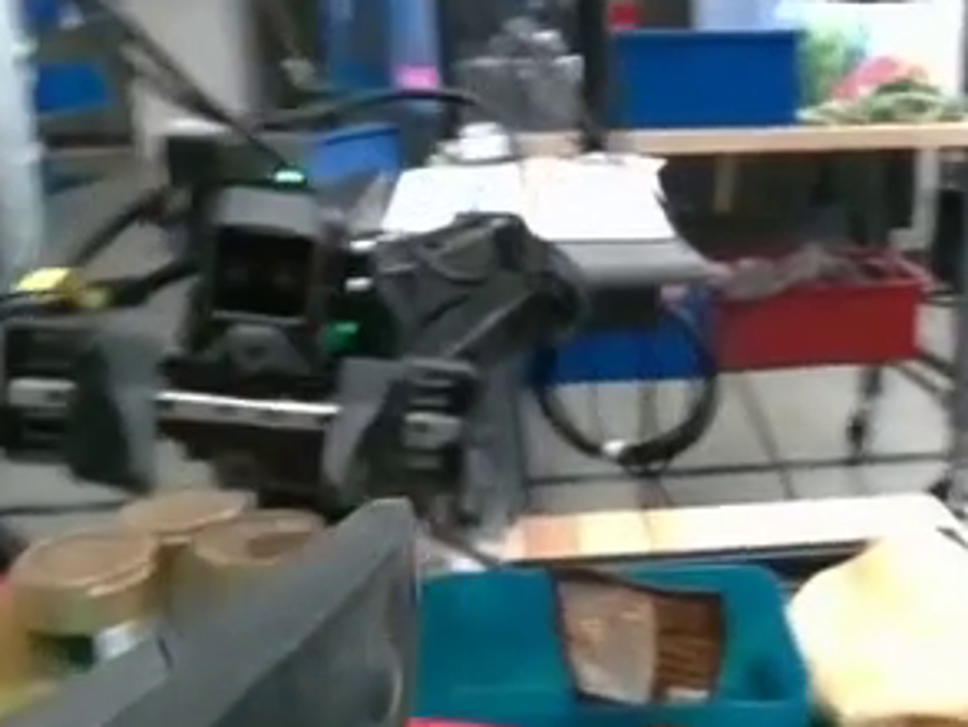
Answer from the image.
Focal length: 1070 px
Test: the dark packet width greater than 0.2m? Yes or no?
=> no
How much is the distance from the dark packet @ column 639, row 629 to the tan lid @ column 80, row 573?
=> 0.25m
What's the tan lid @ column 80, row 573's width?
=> 0.06m
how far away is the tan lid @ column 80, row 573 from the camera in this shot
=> 0.47m
